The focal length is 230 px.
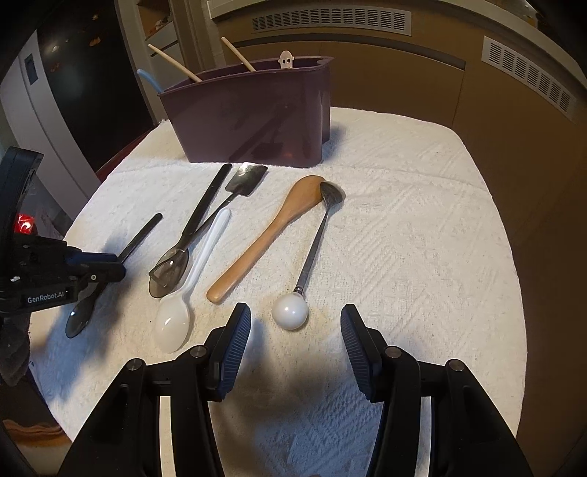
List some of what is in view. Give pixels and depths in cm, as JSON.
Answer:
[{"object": "white ball-ended metal spoon", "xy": [294, 308], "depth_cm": 13.0}]

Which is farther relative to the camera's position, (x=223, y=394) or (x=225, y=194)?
(x=225, y=194)

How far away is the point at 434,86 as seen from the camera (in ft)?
1.311

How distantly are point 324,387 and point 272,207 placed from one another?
150mm

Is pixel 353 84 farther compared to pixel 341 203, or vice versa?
pixel 353 84

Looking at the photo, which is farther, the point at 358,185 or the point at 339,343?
the point at 358,185

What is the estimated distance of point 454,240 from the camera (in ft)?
0.524

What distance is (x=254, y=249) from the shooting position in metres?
0.170

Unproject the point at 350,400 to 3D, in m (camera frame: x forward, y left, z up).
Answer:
(0.108, -0.033, -0.089)

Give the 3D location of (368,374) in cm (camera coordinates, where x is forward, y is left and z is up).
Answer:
(7.1, -2.7, -4.6)

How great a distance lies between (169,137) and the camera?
13.02 inches

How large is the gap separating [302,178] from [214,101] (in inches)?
4.73

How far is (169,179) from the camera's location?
24.6cm

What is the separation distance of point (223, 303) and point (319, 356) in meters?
0.075

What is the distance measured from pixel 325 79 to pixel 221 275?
20.0cm

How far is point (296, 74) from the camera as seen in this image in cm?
14.1

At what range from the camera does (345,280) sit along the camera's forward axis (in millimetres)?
153

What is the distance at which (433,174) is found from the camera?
207 millimetres
